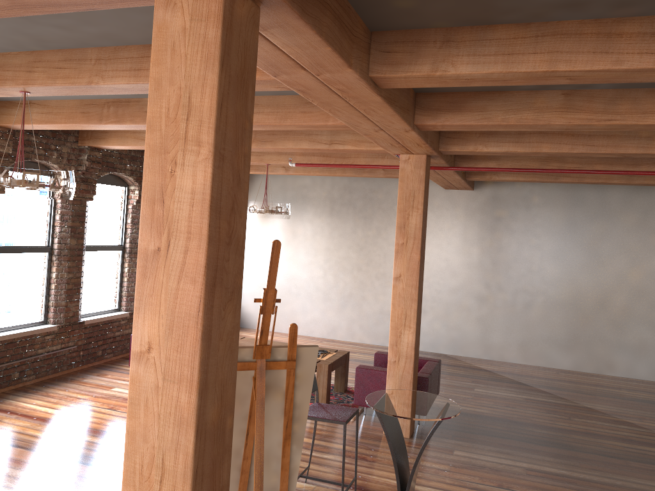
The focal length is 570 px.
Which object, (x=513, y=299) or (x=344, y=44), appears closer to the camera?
(x=344, y=44)

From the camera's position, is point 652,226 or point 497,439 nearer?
point 497,439

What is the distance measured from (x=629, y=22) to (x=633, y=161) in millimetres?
4462

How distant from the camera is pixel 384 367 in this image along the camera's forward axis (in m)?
6.74

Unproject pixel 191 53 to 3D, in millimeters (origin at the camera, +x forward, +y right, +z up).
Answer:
(2031, -487, 595)

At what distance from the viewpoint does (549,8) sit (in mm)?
2856

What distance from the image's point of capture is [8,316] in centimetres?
706

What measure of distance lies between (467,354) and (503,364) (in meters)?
0.67

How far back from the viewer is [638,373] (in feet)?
31.3

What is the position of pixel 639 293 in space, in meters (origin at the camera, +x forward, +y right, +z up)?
(9.58, 5.29, -1.25)

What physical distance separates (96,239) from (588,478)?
703 centimetres

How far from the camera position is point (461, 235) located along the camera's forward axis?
10579 millimetres

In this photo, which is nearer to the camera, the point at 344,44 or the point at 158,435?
the point at 158,435

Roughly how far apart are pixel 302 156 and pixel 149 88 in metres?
6.15

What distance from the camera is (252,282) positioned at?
11955 mm

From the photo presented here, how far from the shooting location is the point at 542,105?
4.40 meters

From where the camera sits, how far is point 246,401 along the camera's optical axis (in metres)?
3.06

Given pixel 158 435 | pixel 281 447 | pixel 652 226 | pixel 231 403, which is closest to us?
pixel 158 435

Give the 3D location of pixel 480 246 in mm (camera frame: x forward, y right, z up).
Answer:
(10457, 2827, -501)

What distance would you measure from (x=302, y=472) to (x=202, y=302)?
334cm

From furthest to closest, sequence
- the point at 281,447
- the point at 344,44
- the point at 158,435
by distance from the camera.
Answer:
1. the point at 281,447
2. the point at 344,44
3. the point at 158,435

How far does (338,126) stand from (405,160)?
56.3 inches

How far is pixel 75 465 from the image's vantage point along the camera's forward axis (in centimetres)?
496
